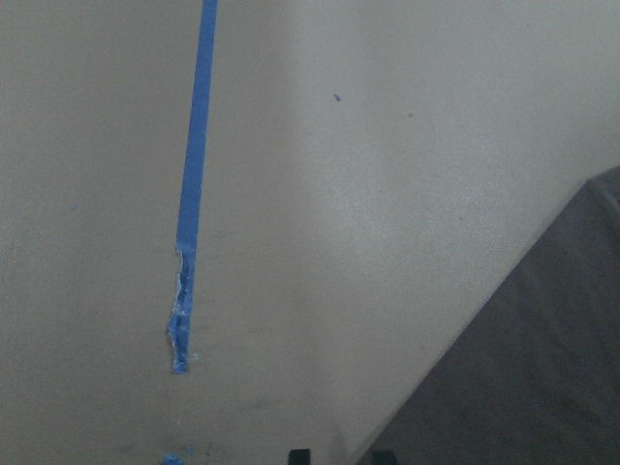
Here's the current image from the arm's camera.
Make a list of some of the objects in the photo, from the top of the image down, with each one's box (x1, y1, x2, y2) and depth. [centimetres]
- blue tape strip: [168, 0, 217, 373], 19.5 cm
- dark gray cloth: [371, 168, 620, 465], 19.1 cm

